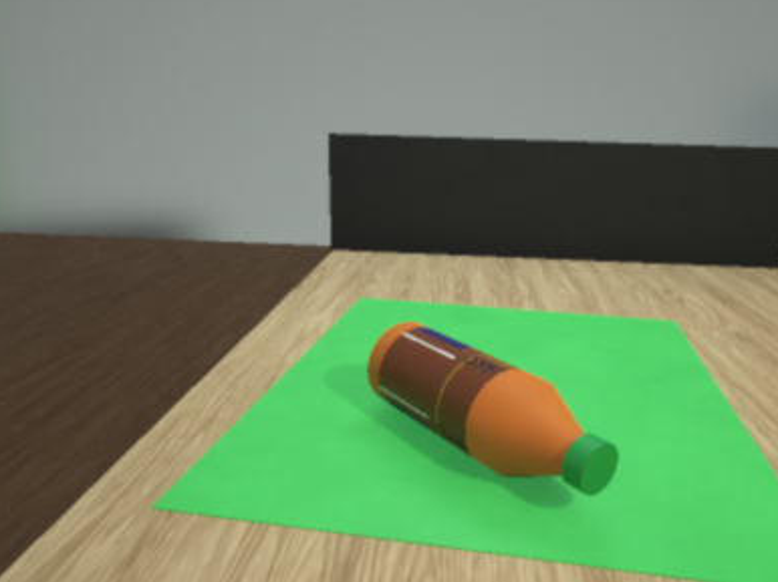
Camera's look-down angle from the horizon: 15 deg
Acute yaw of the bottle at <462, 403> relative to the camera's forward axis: 34 deg
